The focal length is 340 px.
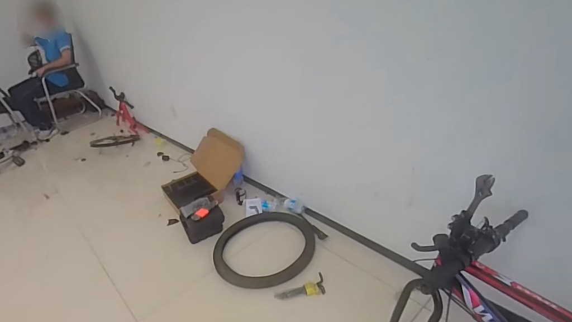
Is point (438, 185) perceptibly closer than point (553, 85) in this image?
No

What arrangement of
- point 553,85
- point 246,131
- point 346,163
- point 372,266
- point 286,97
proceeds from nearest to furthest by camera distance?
point 553,85
point 372,266
point 346,163
point 286,97
point 246,131

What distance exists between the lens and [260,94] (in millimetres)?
1990

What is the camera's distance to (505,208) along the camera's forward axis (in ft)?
3.19

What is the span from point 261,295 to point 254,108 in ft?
3.55

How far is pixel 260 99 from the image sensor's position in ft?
6.58

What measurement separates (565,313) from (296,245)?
1020 mm

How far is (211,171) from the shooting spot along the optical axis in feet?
6.84

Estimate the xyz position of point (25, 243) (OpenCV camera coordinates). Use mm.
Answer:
(-1584, 501, 2066)

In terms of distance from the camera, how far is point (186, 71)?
2393 millimetres

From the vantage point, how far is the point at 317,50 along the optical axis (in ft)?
5.26

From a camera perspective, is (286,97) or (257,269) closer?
(257,269)

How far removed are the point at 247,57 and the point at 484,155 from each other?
1405mm

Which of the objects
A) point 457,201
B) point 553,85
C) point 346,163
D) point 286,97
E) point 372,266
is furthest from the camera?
point 286,97

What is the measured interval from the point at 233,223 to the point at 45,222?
4.545ft

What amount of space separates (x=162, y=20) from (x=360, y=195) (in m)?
1.97

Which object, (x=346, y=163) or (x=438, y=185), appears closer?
(x=438, y=185)

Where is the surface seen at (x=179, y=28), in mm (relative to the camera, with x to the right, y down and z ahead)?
(-744, -919, 2364)

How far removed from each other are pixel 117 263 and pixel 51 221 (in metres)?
0.91

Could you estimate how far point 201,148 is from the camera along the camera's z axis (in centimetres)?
220.9

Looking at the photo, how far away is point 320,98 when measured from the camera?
165.3 centimetres

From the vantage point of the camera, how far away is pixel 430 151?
3.725 ft

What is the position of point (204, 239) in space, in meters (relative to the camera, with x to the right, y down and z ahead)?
(-0.413, 0.396, 1.714)
